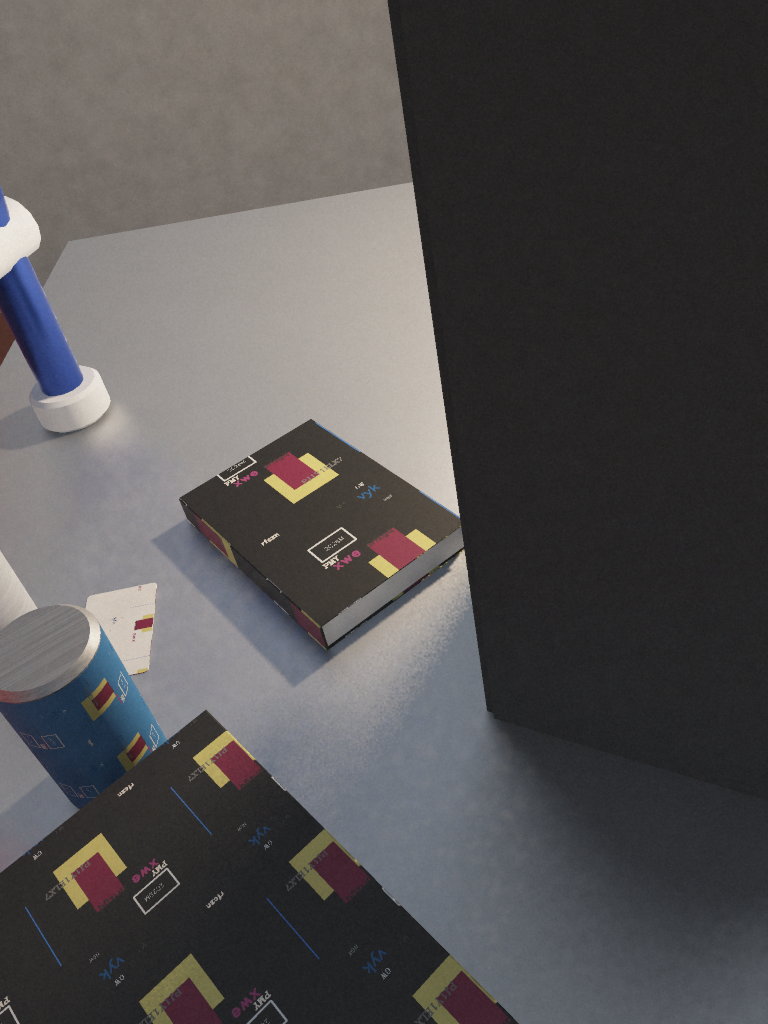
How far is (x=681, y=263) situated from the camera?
0.944ft

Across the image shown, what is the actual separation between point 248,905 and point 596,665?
0.207 metres

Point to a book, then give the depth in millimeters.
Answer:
(324, 529), 642 millimeters

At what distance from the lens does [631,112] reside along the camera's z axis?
263mm

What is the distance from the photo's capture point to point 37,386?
33.22 inches

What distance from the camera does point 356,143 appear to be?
8.833 ft

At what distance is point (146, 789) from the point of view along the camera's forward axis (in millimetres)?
464

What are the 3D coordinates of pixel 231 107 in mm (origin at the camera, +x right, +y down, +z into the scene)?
(-445, -1181, 2549)

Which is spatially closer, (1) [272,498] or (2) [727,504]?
(2) [727,504]

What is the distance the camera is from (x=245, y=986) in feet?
1.255

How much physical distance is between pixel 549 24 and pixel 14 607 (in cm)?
49.5

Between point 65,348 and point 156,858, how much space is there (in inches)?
20.81

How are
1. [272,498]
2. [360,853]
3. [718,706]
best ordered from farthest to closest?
1. [272,498]
2. [360,853]
3. [718,706]

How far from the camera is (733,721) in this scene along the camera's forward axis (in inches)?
17.06

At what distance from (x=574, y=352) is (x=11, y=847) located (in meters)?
0.434

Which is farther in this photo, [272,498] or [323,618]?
[272,498]

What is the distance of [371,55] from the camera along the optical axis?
254.3 centimetres

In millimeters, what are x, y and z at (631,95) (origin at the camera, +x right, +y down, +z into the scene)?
(74, -124, 260)
